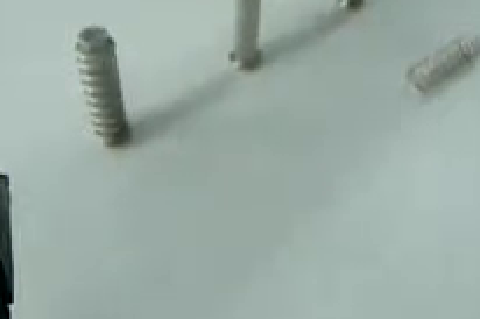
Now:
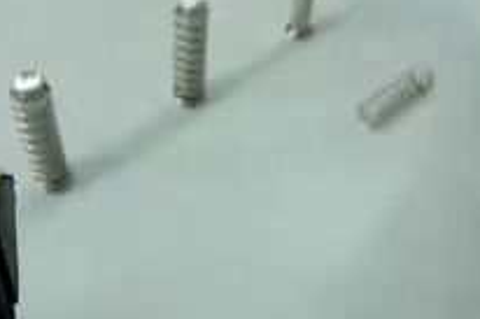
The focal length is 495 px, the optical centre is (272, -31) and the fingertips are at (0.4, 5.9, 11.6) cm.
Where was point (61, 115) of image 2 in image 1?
[122, 72]
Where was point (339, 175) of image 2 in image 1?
[386, 138]
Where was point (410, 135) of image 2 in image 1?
[456, 104]
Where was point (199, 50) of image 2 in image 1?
[254, 16]
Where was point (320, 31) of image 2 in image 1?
[372, 1]
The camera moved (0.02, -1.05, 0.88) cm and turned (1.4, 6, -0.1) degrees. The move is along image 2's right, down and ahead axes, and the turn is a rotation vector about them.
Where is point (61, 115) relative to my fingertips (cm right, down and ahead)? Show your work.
Match in image 1: (122, 72)
Lens distortion: too large to triangulate
Depth ≈ 21.5 cm
Right of the camera ≈ -10.1 cm
Down from the camera ≈ 7.0 cm
Offset = (right, down, depth) − fingertips = (-10.1, 7.0, 21.5) − (0.4, 5.9, 11.6) = (-10.5, 1.1, 9.9) cm
If I closed now, would that point be between the fingertips? no
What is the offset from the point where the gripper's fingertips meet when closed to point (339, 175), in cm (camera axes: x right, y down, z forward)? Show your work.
Match in image 1: (386, 138)
Lens distortion: too large to triangulate
Depth ≈ 20.5 cm
Right of the camera ≈ 3.0 cm
Down from the camera ≈ 9.2 cm
Offset = (right, down, depth) − fingertips = (3.0, 9.2, 20.5) − (0.4, 5.9, 11.6) = (2.6, 3.3, 8.9) cm
If I closed now, would that point be between the fingertips? no
